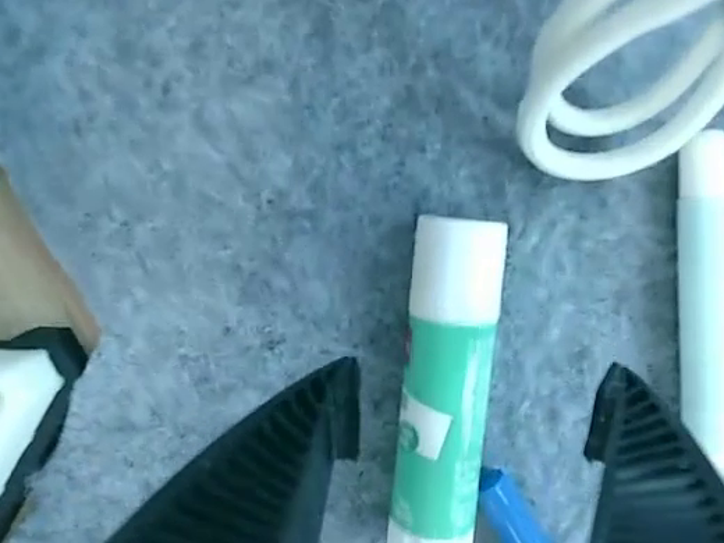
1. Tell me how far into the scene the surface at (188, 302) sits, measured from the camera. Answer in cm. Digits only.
14.9
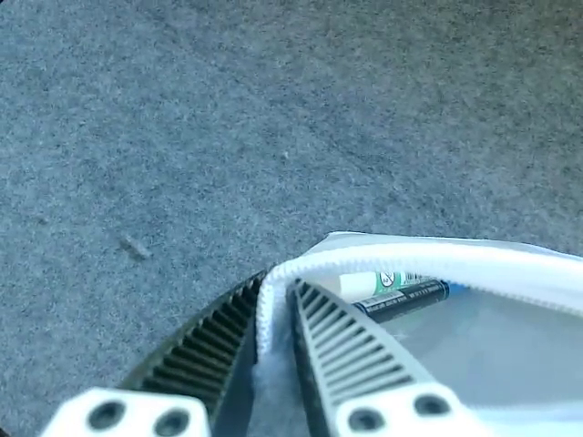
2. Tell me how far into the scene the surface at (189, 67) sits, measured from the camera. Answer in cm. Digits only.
35.0
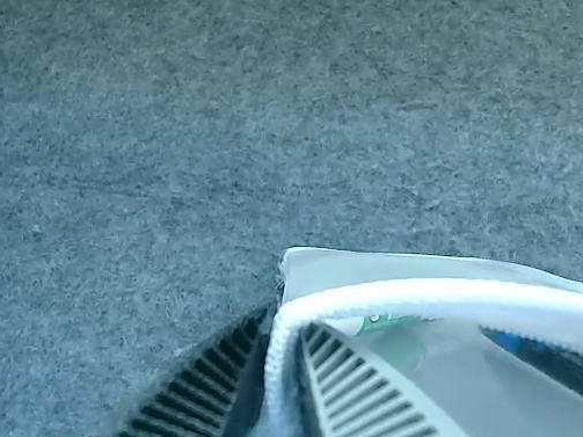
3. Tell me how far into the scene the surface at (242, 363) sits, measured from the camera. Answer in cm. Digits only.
11.2
